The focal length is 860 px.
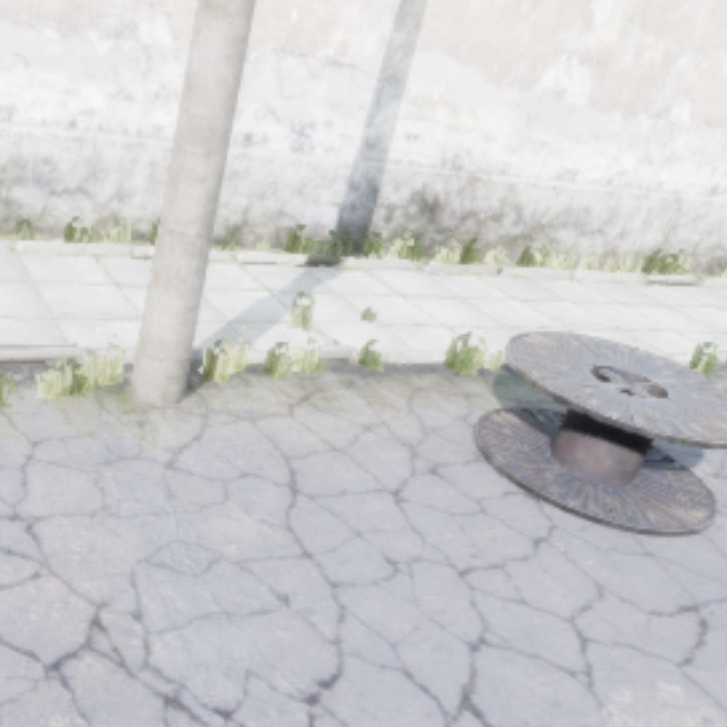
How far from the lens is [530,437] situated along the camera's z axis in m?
8.61

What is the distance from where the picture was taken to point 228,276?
10.9 metres

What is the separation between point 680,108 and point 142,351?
11.3 metres

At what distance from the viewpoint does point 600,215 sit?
51.3 ft

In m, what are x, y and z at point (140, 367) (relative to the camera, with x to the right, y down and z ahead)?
(-1.95, 0.04, 7.16)

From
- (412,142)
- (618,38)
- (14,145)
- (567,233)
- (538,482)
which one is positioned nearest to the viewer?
(538,482)

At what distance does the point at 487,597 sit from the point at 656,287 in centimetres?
1085

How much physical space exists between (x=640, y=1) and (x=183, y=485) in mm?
11155

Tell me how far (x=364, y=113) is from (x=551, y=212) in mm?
4102

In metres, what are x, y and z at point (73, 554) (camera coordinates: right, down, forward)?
(-1.84, 1.21, 5.10)

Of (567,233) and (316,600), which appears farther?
(567,233)

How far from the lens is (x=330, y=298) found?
11.1m

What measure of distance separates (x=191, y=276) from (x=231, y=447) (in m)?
1.43

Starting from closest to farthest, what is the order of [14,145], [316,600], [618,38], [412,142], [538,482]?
[316,600] < [538,482] < [14,145] < [412,142] < [618,38]

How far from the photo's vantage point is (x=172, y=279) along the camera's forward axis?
22.4 ft

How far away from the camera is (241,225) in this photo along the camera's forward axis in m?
12.1

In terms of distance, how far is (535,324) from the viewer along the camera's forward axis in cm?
1218

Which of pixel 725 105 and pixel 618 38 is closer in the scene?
pixel 618 38

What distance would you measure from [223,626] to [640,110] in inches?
491

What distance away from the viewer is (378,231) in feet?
44.0

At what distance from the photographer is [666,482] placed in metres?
8.47

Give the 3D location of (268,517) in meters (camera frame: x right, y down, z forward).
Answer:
(-0.72, 1.12, 6.15)

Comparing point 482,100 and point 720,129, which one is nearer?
point 482,100
